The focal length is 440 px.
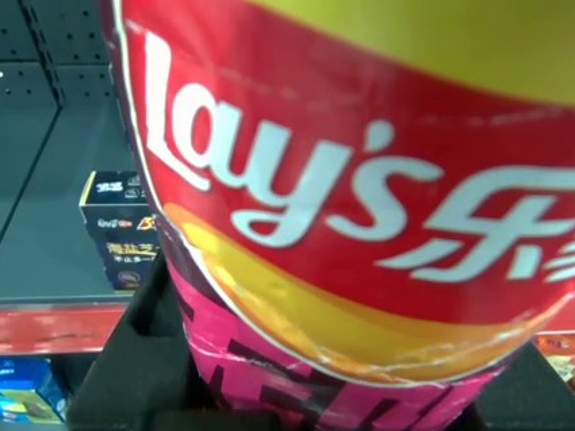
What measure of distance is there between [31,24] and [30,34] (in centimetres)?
1.1

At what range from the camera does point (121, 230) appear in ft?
1.03

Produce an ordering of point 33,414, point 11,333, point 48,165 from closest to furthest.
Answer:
point 11,333, point 48,165, point 33,414

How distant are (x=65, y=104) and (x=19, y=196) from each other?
15.3cm

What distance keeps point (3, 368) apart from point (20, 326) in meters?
0.32

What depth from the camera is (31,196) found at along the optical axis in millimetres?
434

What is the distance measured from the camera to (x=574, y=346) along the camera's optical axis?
2.116ft

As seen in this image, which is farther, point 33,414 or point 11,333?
point 33,414

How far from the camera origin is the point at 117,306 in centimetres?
36.3

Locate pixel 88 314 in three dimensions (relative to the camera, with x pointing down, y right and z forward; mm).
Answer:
(82, -166, 362)

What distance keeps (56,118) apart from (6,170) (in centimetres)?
9.6

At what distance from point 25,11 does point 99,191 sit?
30.7cm

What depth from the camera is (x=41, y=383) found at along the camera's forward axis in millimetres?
604

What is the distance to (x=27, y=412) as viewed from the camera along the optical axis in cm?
63.9

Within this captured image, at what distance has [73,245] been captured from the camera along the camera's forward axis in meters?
0.40

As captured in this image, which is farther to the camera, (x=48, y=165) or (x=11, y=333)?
(x=48, y=165)

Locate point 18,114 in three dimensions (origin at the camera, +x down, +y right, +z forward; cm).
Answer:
(-12.2, -32.3, 51.6)

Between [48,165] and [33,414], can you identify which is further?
[33,414]

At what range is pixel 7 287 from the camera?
0.37 m

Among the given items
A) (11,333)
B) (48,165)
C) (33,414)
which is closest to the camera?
(11,333)

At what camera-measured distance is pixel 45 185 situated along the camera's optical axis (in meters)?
0.45

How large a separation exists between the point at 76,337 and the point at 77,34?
335mm

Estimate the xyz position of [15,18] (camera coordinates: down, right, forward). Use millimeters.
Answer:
(-216, -297, 470)
